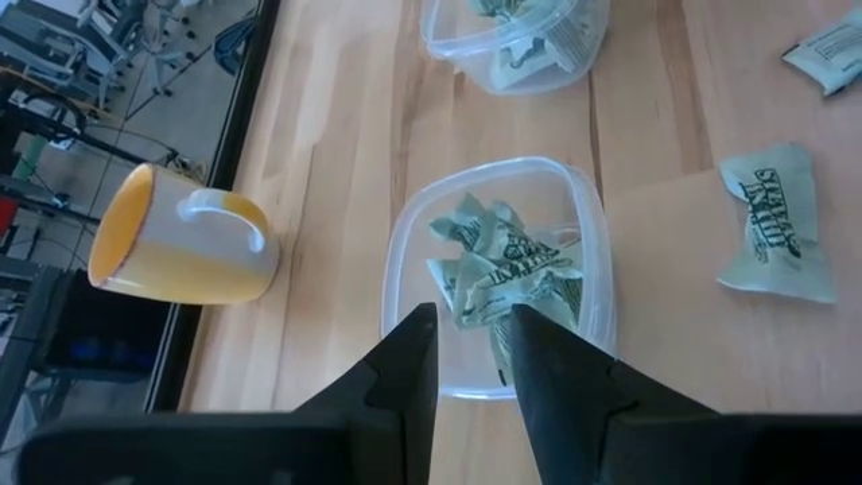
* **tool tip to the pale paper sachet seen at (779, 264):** 10.8 cm
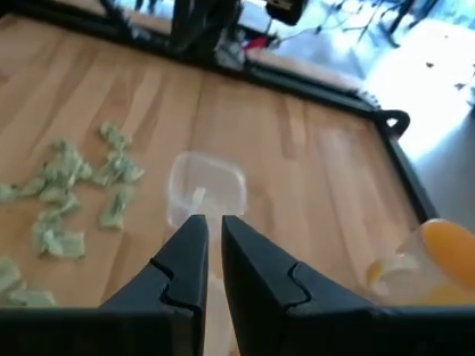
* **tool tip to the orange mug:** 31.6 cm
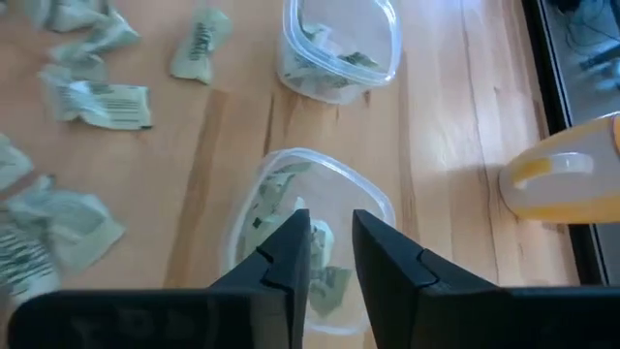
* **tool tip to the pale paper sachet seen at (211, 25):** 18.2 cm
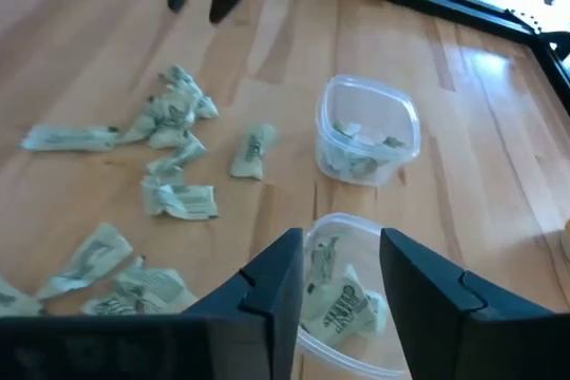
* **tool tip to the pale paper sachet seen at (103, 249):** 17.5 cm
